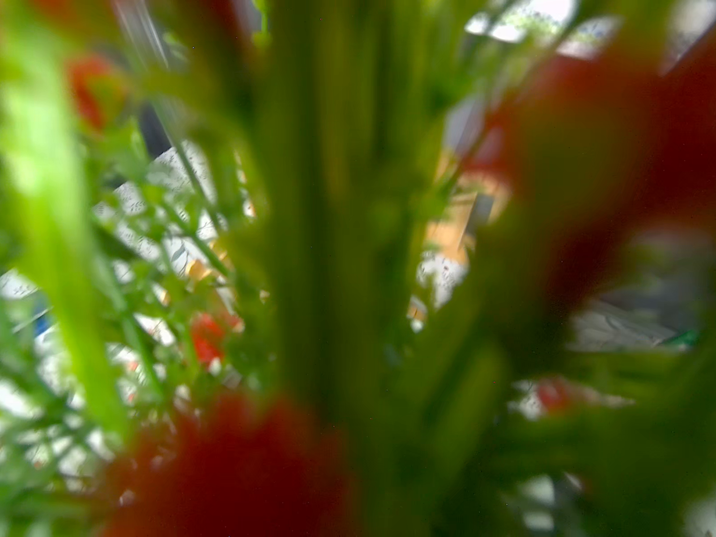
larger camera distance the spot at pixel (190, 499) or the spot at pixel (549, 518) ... The spot at pixel (549, 518).
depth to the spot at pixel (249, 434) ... 7.6 centimetres.
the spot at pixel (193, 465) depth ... 7.3 centimetres.
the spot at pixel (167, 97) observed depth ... 8.3 centimetres.
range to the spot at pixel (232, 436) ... 7.8 centimetres.
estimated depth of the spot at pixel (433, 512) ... 7.8 centimetres.
